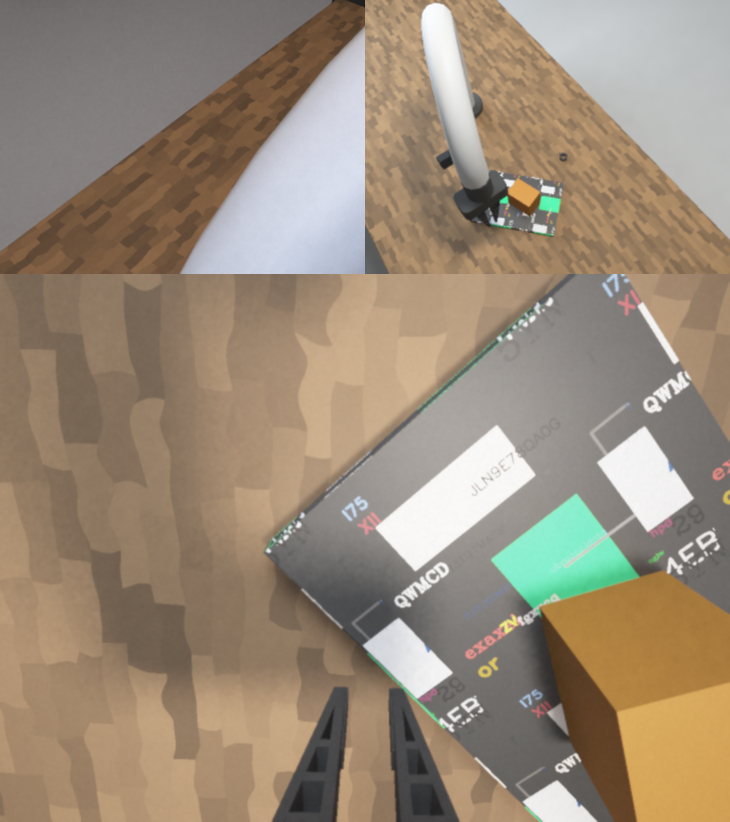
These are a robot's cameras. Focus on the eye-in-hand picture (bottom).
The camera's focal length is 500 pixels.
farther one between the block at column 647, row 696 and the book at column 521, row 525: the book
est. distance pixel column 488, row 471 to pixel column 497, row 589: 40 mm
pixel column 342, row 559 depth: 162 mm
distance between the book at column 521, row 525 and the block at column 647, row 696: 61 mm
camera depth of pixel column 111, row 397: 155 mm
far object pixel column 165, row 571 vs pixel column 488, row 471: pixel column 165, row 571
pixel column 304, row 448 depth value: 161 mm
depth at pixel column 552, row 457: 151 mm
